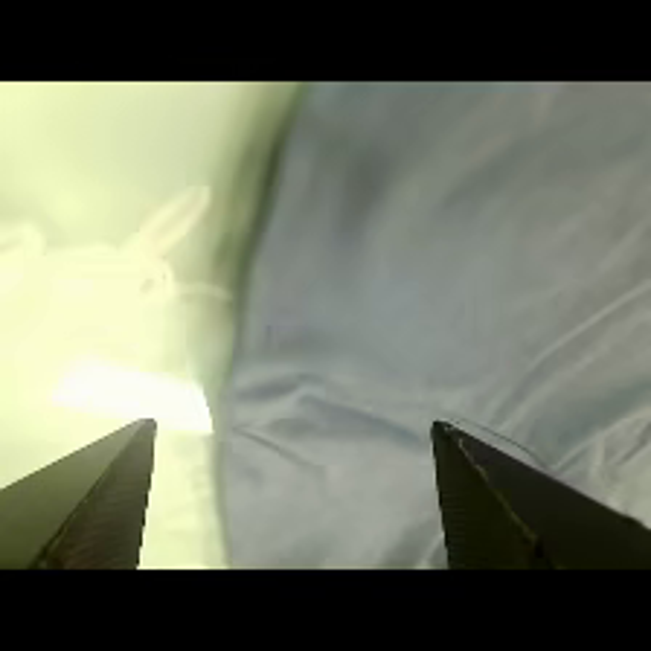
**i need the depth for the surface at <45, 408>
Answer in centimetres.**
Roughly 20 centimeters from the viewpoint.

**need distance the surface at <216, 111> to the surface at <138, 222>
Answer in centimetres.**
roughly 4 centimeters

**I'd like the distance from the camera to the surface at <318, 300>. Answer in centimetres.**
About 23 centimeters from the camera.

